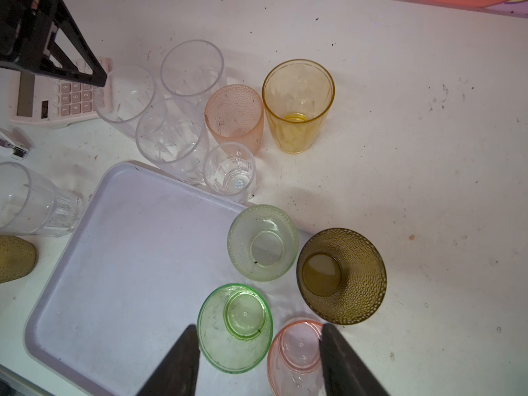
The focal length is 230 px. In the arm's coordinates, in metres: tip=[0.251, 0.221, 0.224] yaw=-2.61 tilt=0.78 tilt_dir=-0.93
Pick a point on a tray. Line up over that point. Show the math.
Tray: at (144, 261)
Going straight down, the gripper lands at: (269, 306)
Error right in the image ≈ -0.177 m
Error up in the image ≈ 0.050 m
Image right, in the arm's axes = (cos(yaw), sin(yaw)) = (cos(-2.61), sin(-2.61)) = (-0.862, -0.507)
Image up, in the arm's axes = (-sin(yaw), cos(yaw)) = (0.507, -0.862)
Move = error right × image right + error up × image up = -0.177 × (-0.862, -0.507) + 0.050 × (0.507, -0.862) = (0.178, 0.047) m
New position = tip + move = (0.251, 0.221) + (0.178, 0.047) = (0.429, 0.268) m
Distance to move = √(0.178² + 0.047²) = 0.184 m
Lined up to begin with (within 0.02 m)? 0.184 ≥ 0.02, so no
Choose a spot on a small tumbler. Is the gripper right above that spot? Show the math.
Small tumbler: at (286, 83)
Going straight down, the gripper lands at: (269, 306)
Error right in the image ≈ 0.028 m
Error up in the image ≈ 0.249 m
Image right, in the arm's axes = (cos(yaw), sin(yaw)) = (cos(-2.61), sin(-2.61)) = (-0.862, -0.507)
Image up, in the arm's axes = (-sin(yaw), cos(yaw)) = (0.507, -0.862)
Move = error right × image right + error up × image up = 0.028 × (-0.862, -0.507) + 0.249 × (0.507, -0.862) = (0.102, -0.229) m
New position = tip + move = (0.251, 0.221) + (0.102, -0.229) = (0.353, -0.008) m
Distance to move = √(0.102² + (-0.229)²) = 0.251 m
Lined up (within 0.02 m)? 0.251 ≥ 0.02, so no
